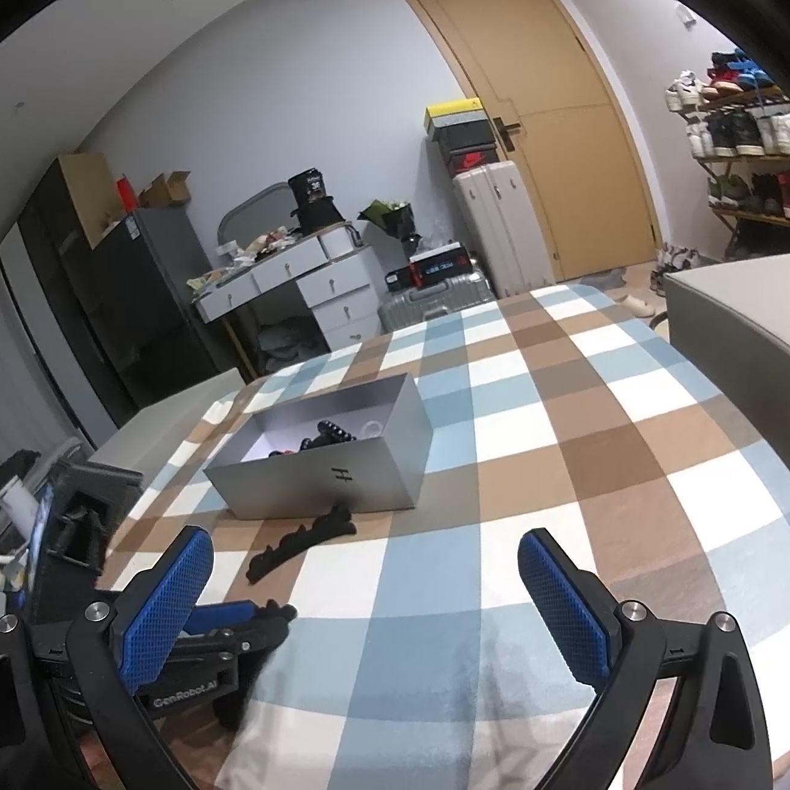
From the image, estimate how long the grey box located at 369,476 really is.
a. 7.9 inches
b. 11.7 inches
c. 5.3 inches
a
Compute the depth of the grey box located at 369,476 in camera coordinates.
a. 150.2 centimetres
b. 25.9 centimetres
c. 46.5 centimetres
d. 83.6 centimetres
b
